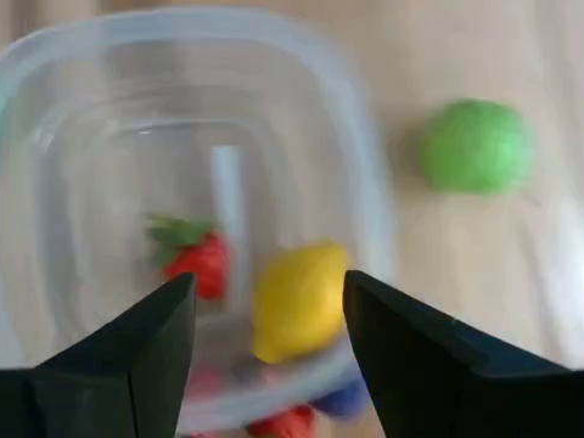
[request] Which way in the image would the strawberry located at 195,263 need to slide to cover the yellow lemon located at 297,298, right or left?
A) left
B) right
[reply] B) right
[request] After trading the spots of the strawberry located at 195,263 and the yellow lemon located at 297,298, which way would the strawberry located at 195,263 have moved in the picture, left or right?
A) left
B) right
[reply] B) right
[request] Counting pixel rows from the top of the image, which of the yellow lemon located at 297,298 or the tupperware located at 169,208 has the higher row index?
A) the tupperware
B) the yellow lemon
[reply] B) the yellow lemon
[request] Want the tupperware located at 169,208 farther from the image centre? Push it from which side, right or left?
A) right
B) left
[reply] A) right
[request] If a crop mistakenly cut the tupperware located at 169,208 out of the photo, which half was kept, left or right?
A) left
B) right
[reply] B) right
[request] If a waterline drawn on the image rose steadily from its bottom edge, which of the yellow lemon located at 297,298 or the tupperware located at 169,208 would it reach last?
A) the yellow lemon
B) the tupperware
[reply] B) the tupperware
